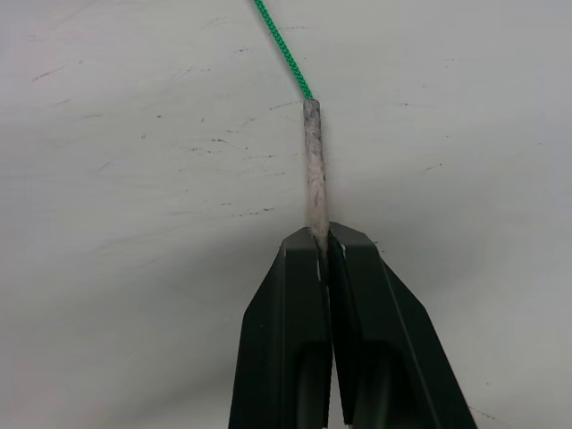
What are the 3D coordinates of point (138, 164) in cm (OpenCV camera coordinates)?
(-4.1, -1.3, 9.7)

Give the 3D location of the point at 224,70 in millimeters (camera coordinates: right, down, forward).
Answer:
(-18, -42, 104)

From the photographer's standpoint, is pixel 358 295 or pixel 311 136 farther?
pixel 311 136

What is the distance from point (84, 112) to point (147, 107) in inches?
0.68

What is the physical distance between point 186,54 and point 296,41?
33 millimetres

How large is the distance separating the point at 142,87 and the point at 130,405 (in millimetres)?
86

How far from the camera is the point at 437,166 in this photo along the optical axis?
0.110 metres

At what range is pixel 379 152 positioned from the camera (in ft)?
0.346

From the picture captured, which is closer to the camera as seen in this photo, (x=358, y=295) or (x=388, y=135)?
(x=358, y=295)

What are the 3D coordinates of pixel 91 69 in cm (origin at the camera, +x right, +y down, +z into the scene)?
(-5.5, -4.0, 9.8)

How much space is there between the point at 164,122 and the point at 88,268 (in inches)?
1.77

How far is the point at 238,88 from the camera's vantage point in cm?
10.4

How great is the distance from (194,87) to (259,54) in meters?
0.022

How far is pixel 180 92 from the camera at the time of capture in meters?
0.102

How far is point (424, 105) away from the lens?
112 millimetres

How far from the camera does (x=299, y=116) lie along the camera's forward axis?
10.6cm

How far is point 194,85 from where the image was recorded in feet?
0.336

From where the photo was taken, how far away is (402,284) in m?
0.074

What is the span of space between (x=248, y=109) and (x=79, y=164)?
4.9 cm

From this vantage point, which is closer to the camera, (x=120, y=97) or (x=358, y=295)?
(x=358, y=295)

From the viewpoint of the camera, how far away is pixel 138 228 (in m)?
0.095
